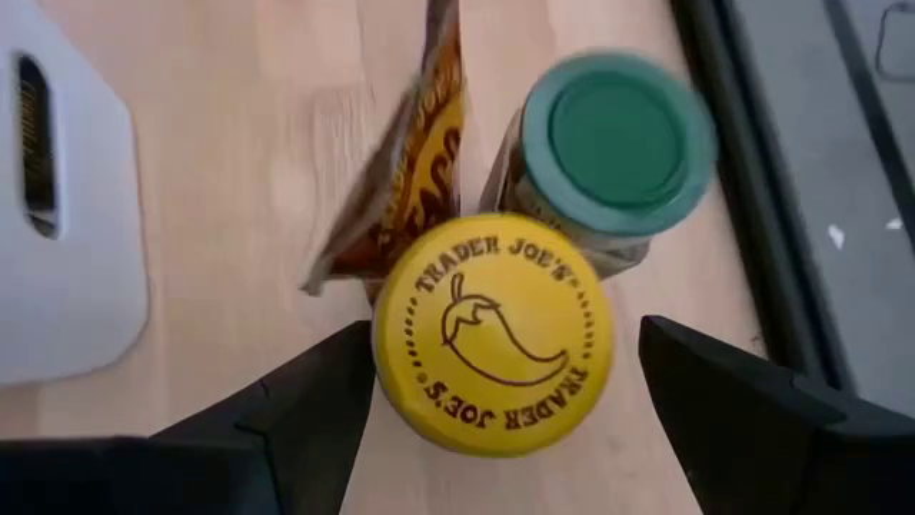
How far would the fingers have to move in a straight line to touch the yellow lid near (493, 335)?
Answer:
26 mm
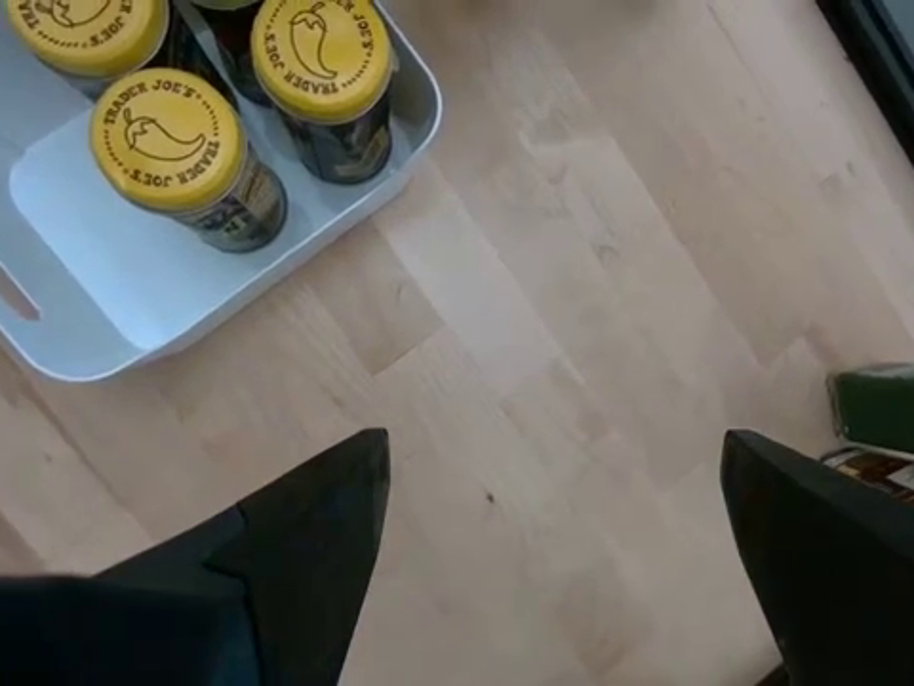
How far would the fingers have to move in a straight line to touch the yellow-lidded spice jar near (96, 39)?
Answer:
215 mm
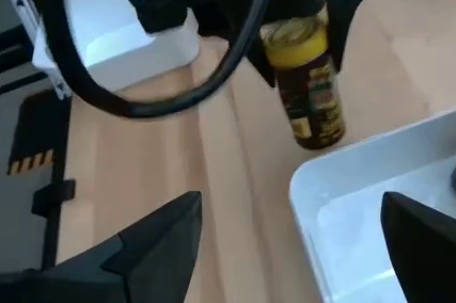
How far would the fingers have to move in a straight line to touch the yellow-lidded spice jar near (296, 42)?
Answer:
153 mm
